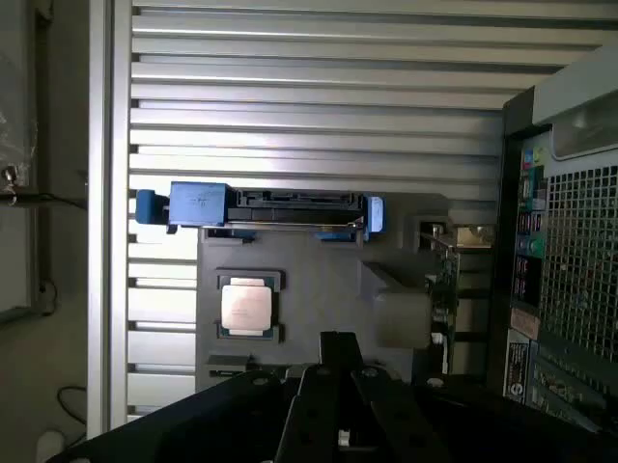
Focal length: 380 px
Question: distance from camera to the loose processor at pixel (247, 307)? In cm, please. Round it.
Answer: 32 cm

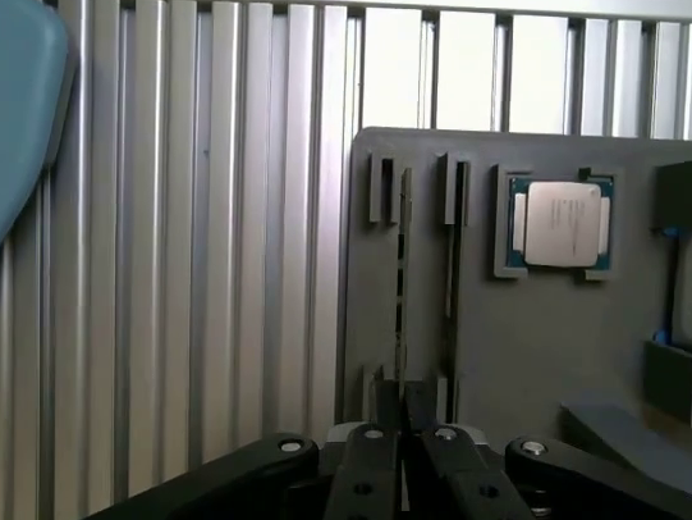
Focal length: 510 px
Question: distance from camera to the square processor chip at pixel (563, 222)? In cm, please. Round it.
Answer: 25 cm

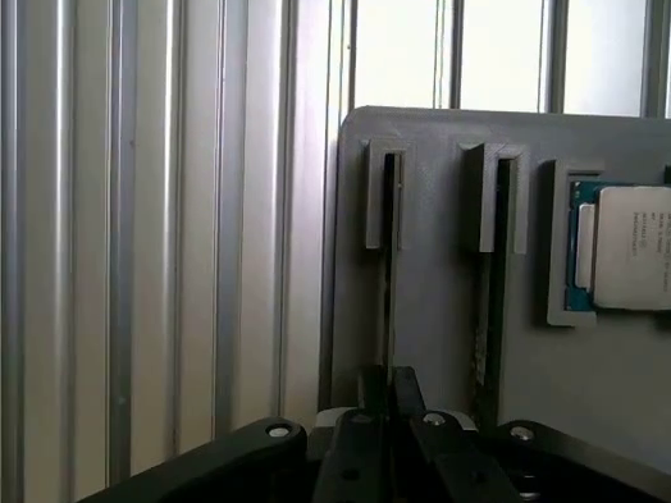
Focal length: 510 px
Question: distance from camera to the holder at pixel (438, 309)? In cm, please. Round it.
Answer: 18 cm

